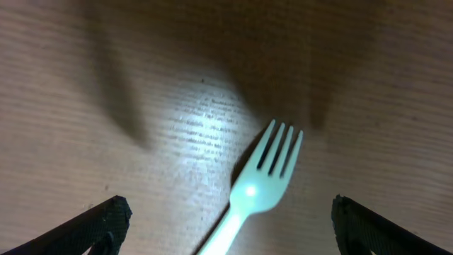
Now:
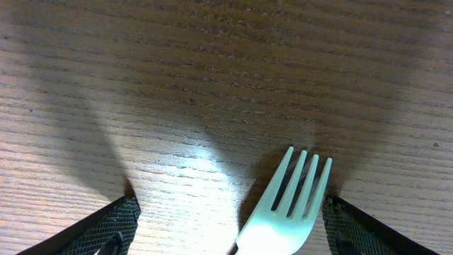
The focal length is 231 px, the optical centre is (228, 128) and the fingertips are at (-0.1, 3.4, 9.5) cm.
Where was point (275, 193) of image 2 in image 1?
[260, 155]
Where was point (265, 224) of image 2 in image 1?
[251, 180]
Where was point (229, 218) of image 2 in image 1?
[224, 178]
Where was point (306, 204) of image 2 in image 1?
[283, 164]
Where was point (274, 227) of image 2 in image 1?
[258, 183]
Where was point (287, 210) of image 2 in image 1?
[269, 169]
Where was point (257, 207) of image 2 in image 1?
[245, 167]
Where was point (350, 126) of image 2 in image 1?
[315, 106]
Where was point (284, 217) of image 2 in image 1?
[266, 175]
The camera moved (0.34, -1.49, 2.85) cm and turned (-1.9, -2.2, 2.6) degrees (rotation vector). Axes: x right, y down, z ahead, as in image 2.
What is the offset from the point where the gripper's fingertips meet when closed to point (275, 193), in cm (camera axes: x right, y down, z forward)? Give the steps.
In image 1: (260, 155)
Lens distortion: small
With the camera's turn undone = (260, 155) rotated by (1.9, 2.2, -2.6) degrees = (270, 146)
Shift in y = 146 - 193 = -47 px
Pixels from centre = 146 - 128 = 18 px
Depth = (focal length * move down - pixels from centre * move ahead) / shift = (231 * (-1.49) - 18 * 2.85) / (-47) = (-344.19 - 51.3) / (-47) = -395.49 / (-47) = 8.4 cm
Right of the camera = (x - centre x) * depth / focal length = (275 - 228) * 8.4 / 231 = 1.7 cm
Down from the camera = (y - centre y) * depth / focal length = (193 - 128) * 8.4 / 231 = 2.4 cm
From the fingertips = (right, down, depth) - fingertips = (1.7, 2.4, 8.4) - (-0.1, 3.4, 9.5) = (1.8, -1.0, -1.1) cm
If I closed now, would that point be between the fingertips? maybe
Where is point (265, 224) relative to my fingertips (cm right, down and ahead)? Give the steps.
In image 1: (251, 180)
Lens distortion: small
With the camera's turn undone = (251, 180) rotated by (1.9, 2.2, -2.6) degrees = (262, 171)
Shift in y = 171 - 224 = -53 px
Pixels from centre = 171 - 128 = 43 px
Depth = (focal length * move down - pixels from centre * move ahead) / shift = (231 * (-1.49) - 43 * 2.85) / (-53) = (-344.19 - 122.55) / (-53) = -466.74 / (-53) = 8.8 cm
Right of the camera = (x - centre x) * depth / focal length = (265 - 228) * 8.8 / 231 = 1.4 cm
Down from the camera = (y - centre y) * depth / focal length = (224 - 128) * 8.8 / 231 = 3.7 cm
From the fingertips = (right, down, depth) - fingertips = (1.4, 3.7, 8.8) - (-0.1, 3.4, 9.5) = (1.5, 0.3, -0.7) cm
If I closed now, would that point be between the fingertips? yes
